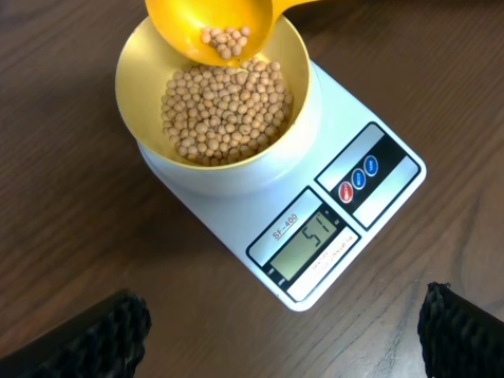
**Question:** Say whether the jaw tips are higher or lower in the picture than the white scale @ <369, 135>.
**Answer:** lower

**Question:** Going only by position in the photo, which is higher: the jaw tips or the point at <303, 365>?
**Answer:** the jaw tips

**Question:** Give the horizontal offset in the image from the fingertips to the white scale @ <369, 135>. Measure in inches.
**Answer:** 2.6 inches right

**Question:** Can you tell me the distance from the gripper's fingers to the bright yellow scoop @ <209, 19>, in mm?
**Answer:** 207 millimeters

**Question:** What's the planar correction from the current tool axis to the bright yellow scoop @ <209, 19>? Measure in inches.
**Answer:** 2.0 inches left; 2.9 inches up

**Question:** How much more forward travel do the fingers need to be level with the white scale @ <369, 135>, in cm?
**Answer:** 18.8 centimeters

